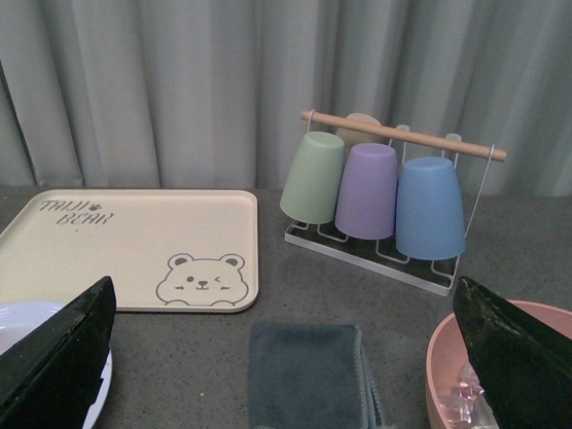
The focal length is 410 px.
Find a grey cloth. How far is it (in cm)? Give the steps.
Position in the image: (312, 388)
Opposite edges: (249, 380), (372, 380)
Apparent span = 372 − 249 = 123 px
True span ≈ 12.1 cm
Distance = focal length × true span ÷ apparent span = 410 × 12.1 ÷ 123 = 40.3 cm
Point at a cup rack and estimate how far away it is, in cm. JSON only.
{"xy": [379, 256], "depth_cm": 56.3}
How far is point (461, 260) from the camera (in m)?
0.571
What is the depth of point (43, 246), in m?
0.605
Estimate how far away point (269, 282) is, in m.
0.534
